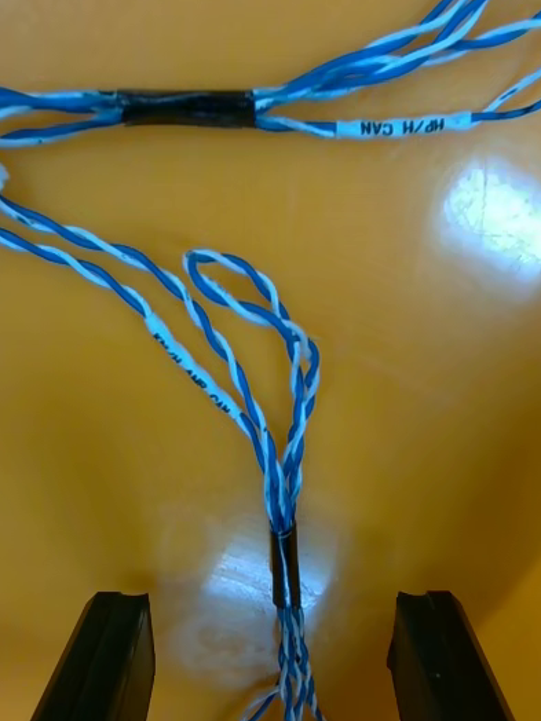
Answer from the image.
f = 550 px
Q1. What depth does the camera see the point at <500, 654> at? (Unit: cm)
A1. The point at <500, 654> sits 12.8 centimeters from the camera.

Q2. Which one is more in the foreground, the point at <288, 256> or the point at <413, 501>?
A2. Of the point at <288, 256> and the point at <413, 501>, the camera is closer to the point at <288, 256>.

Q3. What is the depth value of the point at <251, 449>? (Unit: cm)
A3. The point at <251, 449> has a depth from the camera of 10.1 centimeters.

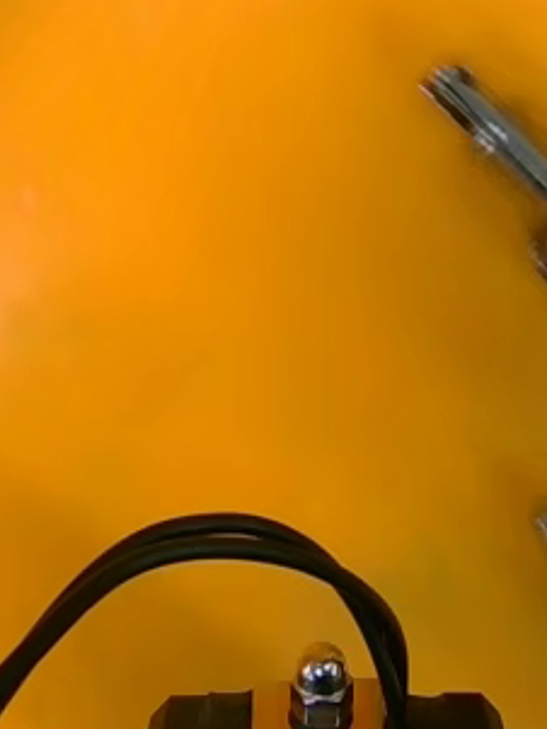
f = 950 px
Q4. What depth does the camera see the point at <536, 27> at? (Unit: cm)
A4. The point at <536, 27> sits 10.9 centimeters from the camera.

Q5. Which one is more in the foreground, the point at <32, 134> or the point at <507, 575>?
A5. Of the point at <32, 134> and the point at <507, 575>, the camera is closer to the point at <32, 134>.

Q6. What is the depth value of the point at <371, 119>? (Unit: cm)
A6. The point at <371, 119> has a depth from the camera of 11.6 centimeters.

